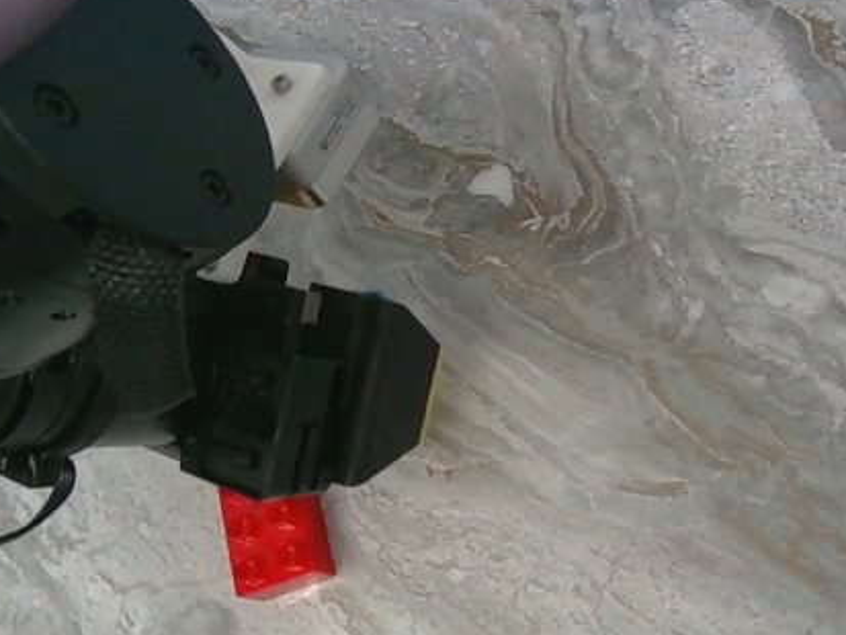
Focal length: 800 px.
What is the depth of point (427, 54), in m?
0.374
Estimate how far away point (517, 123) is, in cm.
35.2
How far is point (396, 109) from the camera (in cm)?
36.8
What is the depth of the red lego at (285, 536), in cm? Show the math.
Physical size ≈ 3.7 cm
Edges: (228, 546), (329, 529)
Apparent size = √((329 − 228)² + (546 − 529)²) = 102 px
Depth = focal length × physical size ÷ apparent size = 800 × 3.7 ÷ 102 = 29.0 cm
